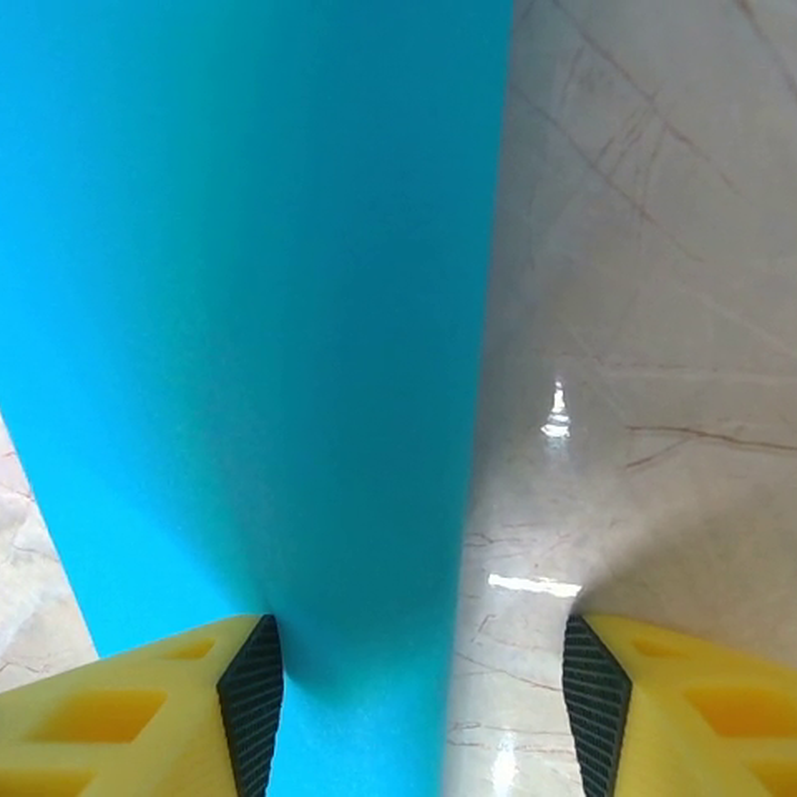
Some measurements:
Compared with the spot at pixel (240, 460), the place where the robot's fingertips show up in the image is lower.
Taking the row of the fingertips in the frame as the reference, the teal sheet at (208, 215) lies above it.
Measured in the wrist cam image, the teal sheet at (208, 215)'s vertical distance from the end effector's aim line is 5.8 centimeters up.
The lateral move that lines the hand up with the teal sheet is 2.5 centimeters left.
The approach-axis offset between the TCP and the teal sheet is 1.0 centimeters.
